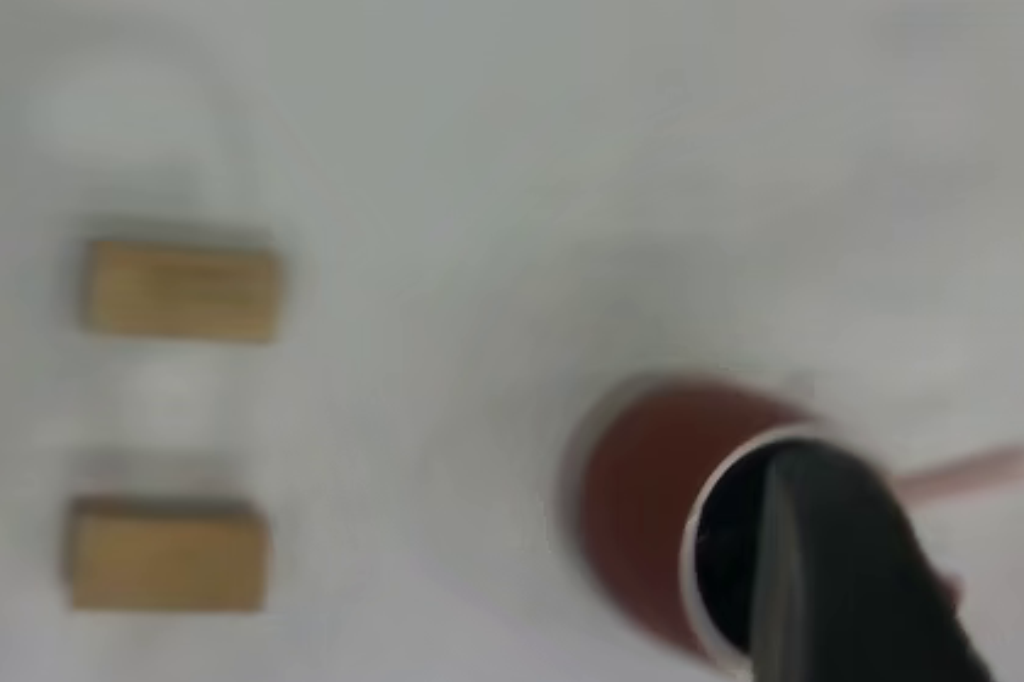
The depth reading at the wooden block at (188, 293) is 48 cm.
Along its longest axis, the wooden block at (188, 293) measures 6 cm.
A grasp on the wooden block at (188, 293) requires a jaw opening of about 3 cm.
